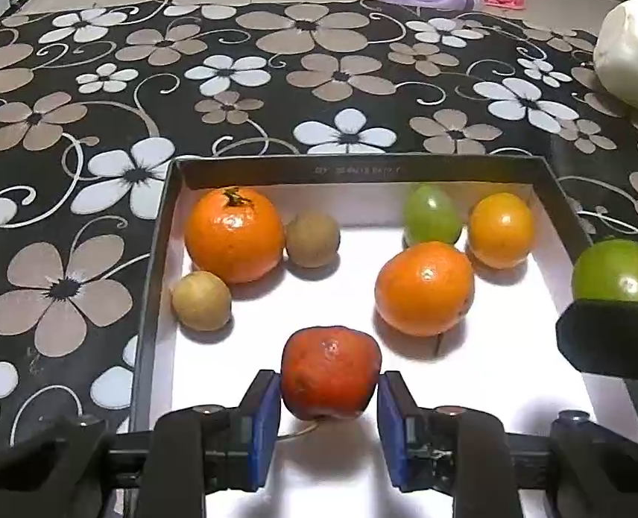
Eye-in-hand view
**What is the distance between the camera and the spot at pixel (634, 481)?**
roughly 2.9 in

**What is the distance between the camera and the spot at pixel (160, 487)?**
roughly 3.0 in

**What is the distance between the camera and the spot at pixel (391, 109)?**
roughly 13.8 in

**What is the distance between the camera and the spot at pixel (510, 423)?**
roughly 8.0 in

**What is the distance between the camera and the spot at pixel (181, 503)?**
roughly 2.9 in

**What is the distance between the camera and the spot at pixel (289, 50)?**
roughly 15.7 in

